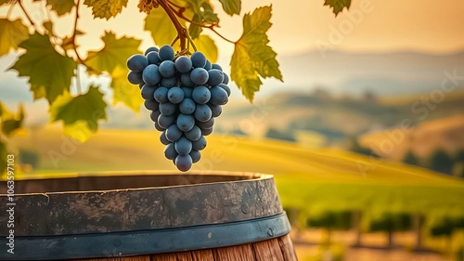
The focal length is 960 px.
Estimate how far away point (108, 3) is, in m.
1.204
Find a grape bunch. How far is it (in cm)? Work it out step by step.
Position in the image: (180, 98)
Endpoints: (162, 45), (199, 160)
Apparent span = √((199 - 162)² + (160 - 45)²) = 121 px
Real span ≈ 13.9 cm
Depth = focal length × real span / apparent span = 960 × 13.9 / 121 = 110.3 cm
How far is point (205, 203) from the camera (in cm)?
117.3
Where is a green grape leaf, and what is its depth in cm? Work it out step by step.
Position in the image: (254, 54)
Endpoints: (249, 99), (260, 7)
Apparent span = √((260 - 249)² + (99 - 7)²) = 93 px
Real span ≈ 12.2 cm
Depth = focal length × real span / apparent span = 960 × 12.2 / 93 = 125.9 cm
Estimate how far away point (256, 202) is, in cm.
123.4
